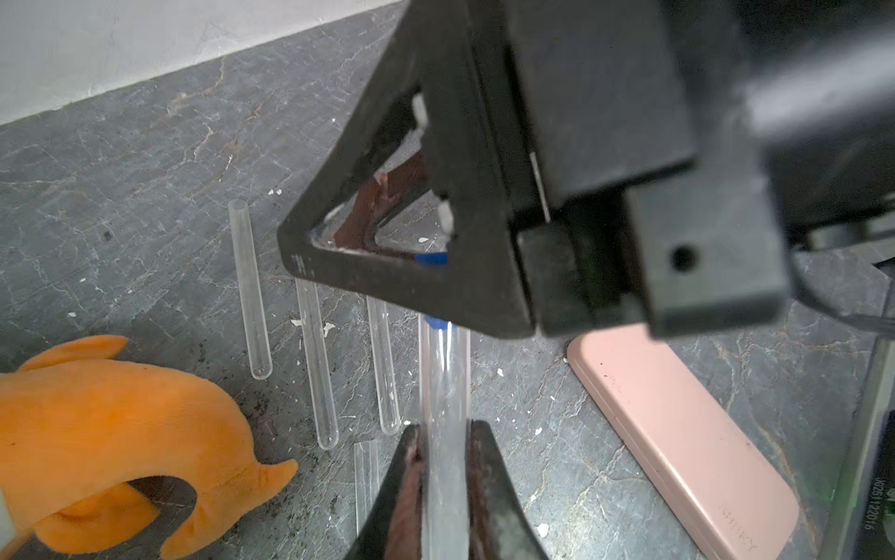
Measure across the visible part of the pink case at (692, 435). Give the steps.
Real span ≈ 7.2 cm
Opposite edges: (645, 472), (724, 411)
Span in the image = √((724 - 645)² + (472 - 411)²) = 100 px
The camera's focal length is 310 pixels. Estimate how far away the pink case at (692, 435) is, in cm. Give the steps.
Distance = focal length · real span / span in the image = 310 · 7.2 / 100 = 22.3 cm
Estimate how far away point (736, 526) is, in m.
0.20
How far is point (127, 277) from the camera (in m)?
0.25
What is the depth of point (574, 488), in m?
0.22
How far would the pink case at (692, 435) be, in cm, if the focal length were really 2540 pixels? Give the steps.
Distance = focal length · real span / span in the image = 2540 · 7.2 / 100 = 182.9 cm
